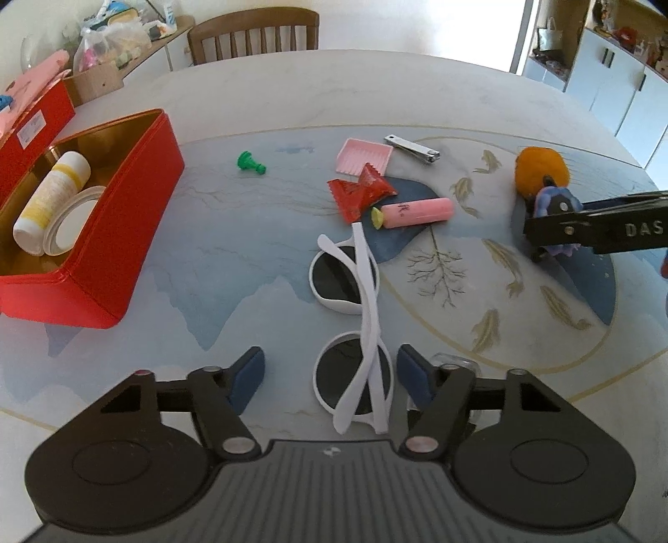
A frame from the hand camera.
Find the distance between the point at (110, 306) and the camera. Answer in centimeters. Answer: It's about 16.4 cm away.
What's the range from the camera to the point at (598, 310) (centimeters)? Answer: 17.5 cm.
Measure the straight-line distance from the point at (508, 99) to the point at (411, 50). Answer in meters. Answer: Estimated: 0.841 m.
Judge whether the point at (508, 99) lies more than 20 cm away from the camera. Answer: Yes
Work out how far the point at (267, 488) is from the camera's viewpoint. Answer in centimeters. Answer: I'd estimate 4.5 cm.
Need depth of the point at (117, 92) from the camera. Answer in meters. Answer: Its depth is about 0.435 m.
